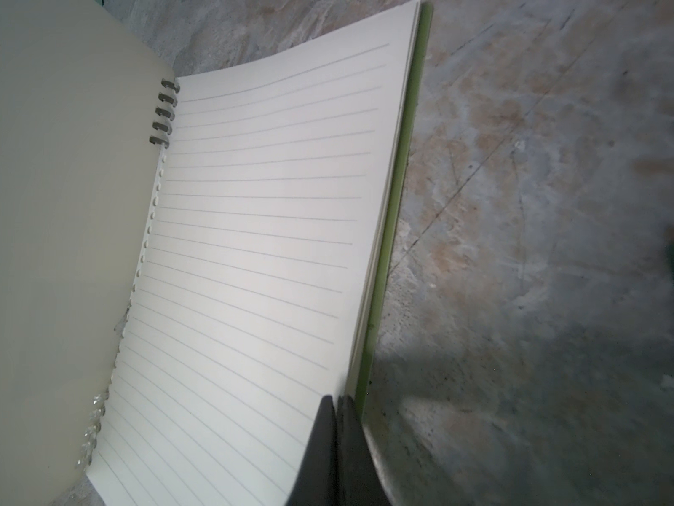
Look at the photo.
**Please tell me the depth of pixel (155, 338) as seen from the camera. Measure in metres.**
Somewhere near 0.169 m.

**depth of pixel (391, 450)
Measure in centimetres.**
It's about 10.0 cm away.

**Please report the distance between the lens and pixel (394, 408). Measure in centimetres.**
Looks like 10.2 cm.

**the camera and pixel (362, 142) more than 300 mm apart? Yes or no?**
No

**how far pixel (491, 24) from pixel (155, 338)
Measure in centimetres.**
Around 22.0 cm, point to point.

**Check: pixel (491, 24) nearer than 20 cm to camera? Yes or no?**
Yes

